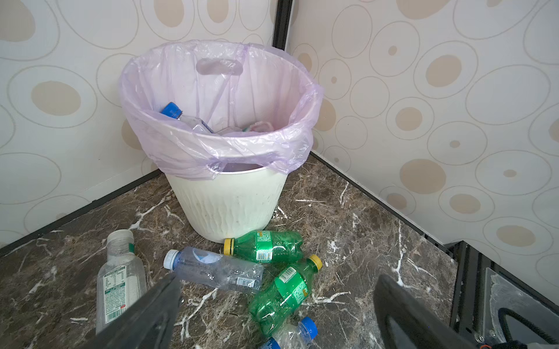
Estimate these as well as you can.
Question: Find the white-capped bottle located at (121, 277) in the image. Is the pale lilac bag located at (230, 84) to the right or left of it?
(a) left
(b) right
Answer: b

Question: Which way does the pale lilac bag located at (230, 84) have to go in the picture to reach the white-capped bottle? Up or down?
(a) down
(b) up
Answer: a

